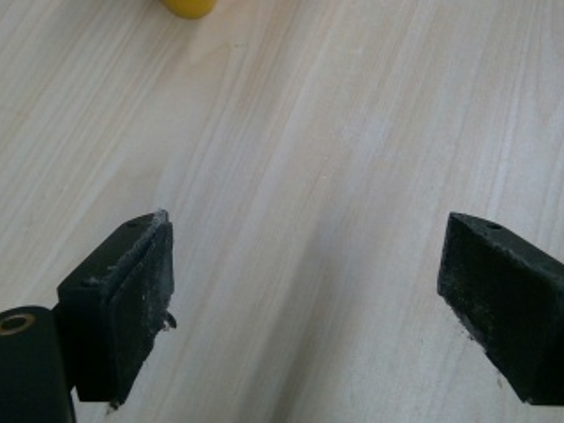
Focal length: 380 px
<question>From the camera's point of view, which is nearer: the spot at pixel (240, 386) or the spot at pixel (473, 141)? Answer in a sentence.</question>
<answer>Looking at the spot at pixel (240, 386) and the spot at pixel (473, 141), the camera sits closer to the spot at pixel (240, 386).</answer>
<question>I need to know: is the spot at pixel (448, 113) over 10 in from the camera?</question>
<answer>no</answer>
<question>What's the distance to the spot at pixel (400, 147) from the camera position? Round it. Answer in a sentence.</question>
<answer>The spot at pixel (400, 147) has a depth from the camera of 7 in.</answer>
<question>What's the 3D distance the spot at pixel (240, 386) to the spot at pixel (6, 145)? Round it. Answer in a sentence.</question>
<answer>The real-world distance between the spot at pixel (240, 386) and the spot at pixel (6, 145) is approximately 7 in.</answer>
